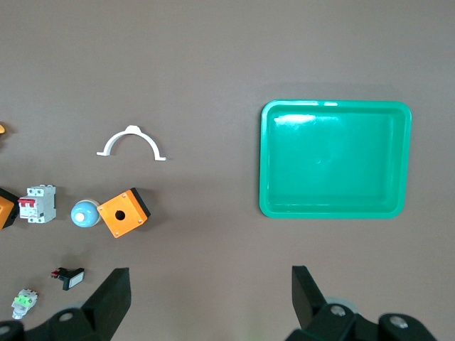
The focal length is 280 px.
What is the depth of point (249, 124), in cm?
61.8
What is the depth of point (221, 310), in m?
0.67
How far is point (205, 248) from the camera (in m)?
0.65
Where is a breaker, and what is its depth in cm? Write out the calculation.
Position in the image: (37, 206)
Edge pixels: (36, 186), (37, 222)
Size in the image = √((37 − 36)² + (222 − 186)²) = 36 px
Actual size ≈ 7.7 cm
Depth = focal length × actual size ÷ size in the image = 280 × 7.7 ÷ 36 = 59.9 cm
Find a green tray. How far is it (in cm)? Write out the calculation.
Position in the image: (334, 155)
Edge pixels: (260, 158), (407, 160)
Size in the image = √((407 − 260)² + (160 − 158)²) = 147 px
Actual size ≈ 32.6 cm
Depth = focal length × actual size ÷ size in the image = 280 × 32.6 ÷ 147 = 62.1 cm
